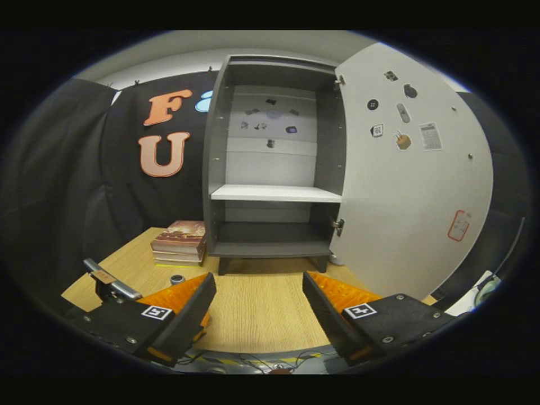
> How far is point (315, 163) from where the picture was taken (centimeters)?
75.2 centimeters
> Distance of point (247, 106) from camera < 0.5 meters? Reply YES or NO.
NO
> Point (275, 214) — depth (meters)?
0.785 meters
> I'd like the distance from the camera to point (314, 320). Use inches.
12.7 inches
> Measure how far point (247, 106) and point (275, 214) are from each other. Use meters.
0.597 meters
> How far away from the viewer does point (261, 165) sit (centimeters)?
73.9 centimeters
